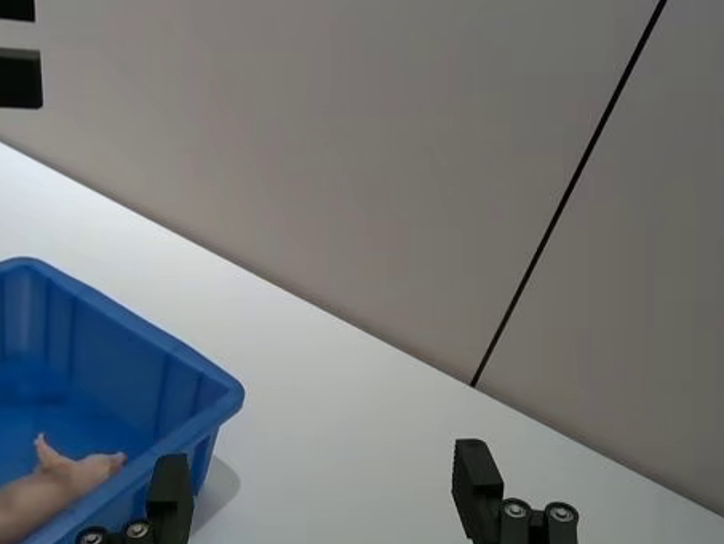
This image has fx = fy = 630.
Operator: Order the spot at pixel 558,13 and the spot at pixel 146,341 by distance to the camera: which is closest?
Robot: The spot at pixel 146,341 sits closer.
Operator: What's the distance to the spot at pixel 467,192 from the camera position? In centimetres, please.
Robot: Estimated at 49.4 cm.
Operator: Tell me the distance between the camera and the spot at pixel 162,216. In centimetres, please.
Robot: The depth is 62.8 cm.
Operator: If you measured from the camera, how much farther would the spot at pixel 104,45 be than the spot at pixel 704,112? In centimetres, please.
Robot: The spot at pixel 104,45 sits 17.7 cm further back.
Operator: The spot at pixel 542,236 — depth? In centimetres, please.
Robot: That's 47.9 cm.
